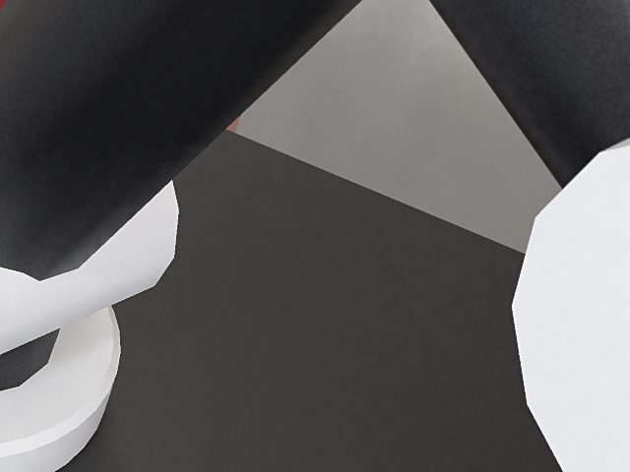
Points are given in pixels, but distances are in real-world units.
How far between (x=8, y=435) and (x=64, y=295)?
7.2 cm

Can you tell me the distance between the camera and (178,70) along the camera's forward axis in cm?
40.2

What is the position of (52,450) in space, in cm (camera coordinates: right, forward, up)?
(-10.9, 59.2, -9.0)

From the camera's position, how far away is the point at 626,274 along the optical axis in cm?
28.4

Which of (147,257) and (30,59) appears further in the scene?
(147,257)

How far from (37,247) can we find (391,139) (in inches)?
59.30

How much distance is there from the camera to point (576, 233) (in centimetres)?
29.0

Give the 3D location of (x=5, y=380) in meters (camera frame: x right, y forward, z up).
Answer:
(-0.128, 0.587, -0.060)

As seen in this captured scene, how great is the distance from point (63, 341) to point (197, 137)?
20.5cm

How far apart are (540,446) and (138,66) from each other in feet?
1.238

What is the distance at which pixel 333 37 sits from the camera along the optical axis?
2.119 meters

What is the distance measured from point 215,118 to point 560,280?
0.543 ft

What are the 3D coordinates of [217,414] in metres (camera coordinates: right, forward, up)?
(-0.046, 0.662, -0.083)

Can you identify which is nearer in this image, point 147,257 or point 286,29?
point 286,29

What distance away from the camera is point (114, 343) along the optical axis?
0.628 meters

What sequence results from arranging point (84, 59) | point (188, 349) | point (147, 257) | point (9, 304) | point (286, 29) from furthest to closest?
point (188, 349)
point (147, 257)
point (9, 304)
point (84, 59)
point (286, 29)

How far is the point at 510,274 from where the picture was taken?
79.4 centimetres

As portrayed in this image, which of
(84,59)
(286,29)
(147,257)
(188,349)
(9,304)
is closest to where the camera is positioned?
(286,29)

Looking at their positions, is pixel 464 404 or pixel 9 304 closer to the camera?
pixel 9 304

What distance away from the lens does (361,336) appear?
28.57 inches

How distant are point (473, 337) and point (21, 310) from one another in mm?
293

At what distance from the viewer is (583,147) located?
30.2 centimetres

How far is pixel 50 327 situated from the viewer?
0.562m
